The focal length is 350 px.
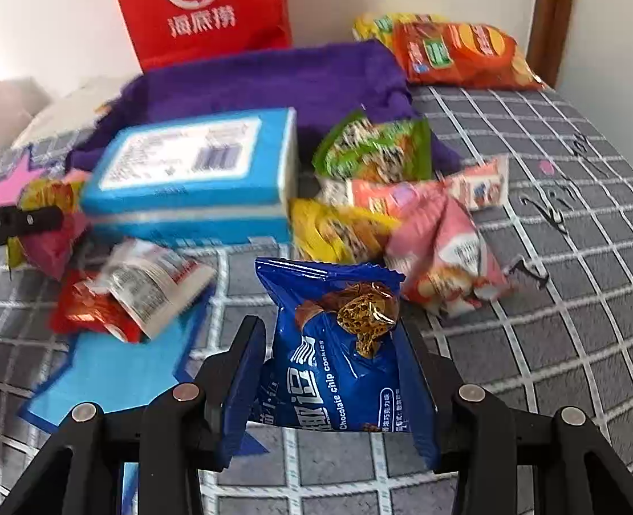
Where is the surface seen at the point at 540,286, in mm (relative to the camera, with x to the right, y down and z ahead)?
(146, 21, 195)

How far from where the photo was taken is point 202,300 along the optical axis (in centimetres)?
21.7

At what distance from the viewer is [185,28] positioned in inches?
15.00

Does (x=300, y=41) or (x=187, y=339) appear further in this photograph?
(x=300, y=41)

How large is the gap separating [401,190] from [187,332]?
16.3 cm

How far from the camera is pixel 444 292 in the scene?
174 millimetres

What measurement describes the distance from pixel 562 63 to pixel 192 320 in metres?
0.722

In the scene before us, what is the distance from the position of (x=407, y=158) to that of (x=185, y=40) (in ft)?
1.258

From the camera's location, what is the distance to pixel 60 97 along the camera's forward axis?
1.677ft

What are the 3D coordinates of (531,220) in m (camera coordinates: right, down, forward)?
(0.165, -0.026, 0.231)

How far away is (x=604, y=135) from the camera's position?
1.352 feet

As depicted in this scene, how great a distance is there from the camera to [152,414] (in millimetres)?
69

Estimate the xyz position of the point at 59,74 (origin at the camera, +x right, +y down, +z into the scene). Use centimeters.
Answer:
(-51.7, -34.8, 48.1)

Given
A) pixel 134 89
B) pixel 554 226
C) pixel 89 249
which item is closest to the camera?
pixel 554 226

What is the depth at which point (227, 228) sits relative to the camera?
0.740ft

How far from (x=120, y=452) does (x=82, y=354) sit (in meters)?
0.164

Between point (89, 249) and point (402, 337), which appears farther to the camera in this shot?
point (89, 249)

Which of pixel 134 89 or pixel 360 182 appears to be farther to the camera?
pixel 134 89

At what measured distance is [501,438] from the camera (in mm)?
60

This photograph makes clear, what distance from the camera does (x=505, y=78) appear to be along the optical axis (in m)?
0.353

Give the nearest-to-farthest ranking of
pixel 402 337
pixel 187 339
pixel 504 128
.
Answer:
pixel 402 337 < pixel 187 339 < pixel 504 128

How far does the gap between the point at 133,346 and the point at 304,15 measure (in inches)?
21.30

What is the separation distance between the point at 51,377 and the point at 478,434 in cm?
24.6
